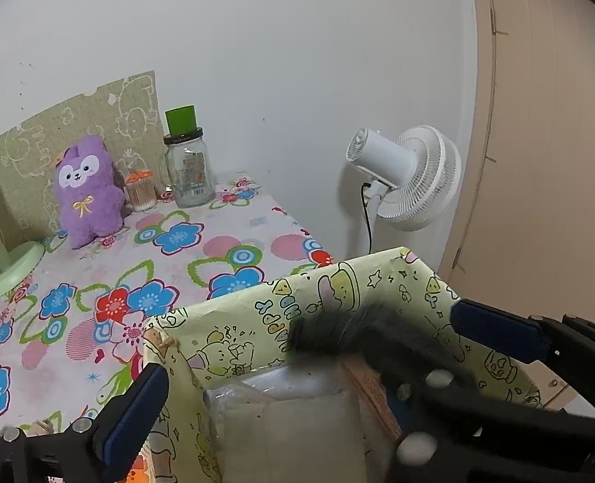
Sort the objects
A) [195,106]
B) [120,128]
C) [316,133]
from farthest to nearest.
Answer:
[316,133], [195,106], [120,128]

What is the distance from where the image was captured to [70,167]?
0.403 metres

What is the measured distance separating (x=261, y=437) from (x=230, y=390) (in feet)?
0.229

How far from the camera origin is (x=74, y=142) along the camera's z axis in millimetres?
438

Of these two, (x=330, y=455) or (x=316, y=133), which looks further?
(x=316, y=133)

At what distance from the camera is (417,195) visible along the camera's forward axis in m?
0.609

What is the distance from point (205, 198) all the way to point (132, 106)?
0.887ft

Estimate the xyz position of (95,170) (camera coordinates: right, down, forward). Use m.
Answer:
(-0.366, -0.149, 0.422)

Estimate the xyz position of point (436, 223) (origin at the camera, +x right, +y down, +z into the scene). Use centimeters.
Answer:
(58.7, -9.6, 111.0)

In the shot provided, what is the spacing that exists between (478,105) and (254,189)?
3.006ft

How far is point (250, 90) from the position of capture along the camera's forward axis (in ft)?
1.898

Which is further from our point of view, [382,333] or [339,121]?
[339,121]

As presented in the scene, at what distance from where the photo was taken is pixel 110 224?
17.21 inches

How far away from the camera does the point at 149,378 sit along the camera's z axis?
0.276ft

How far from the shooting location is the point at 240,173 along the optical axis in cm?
64.2

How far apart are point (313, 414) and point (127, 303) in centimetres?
27.0

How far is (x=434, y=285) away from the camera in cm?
18.0

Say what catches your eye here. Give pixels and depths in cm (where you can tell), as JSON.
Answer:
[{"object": "glass jar", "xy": [187, 173]}, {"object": "blurred black cloth", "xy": [347, 334]}, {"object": "purple plush toy", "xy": [88, 191], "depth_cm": 40.8}, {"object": "flowered cover", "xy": [88, 297], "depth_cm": 30.5}, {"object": "pale pillow-like pack", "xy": [291, 455], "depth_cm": 12.3}]
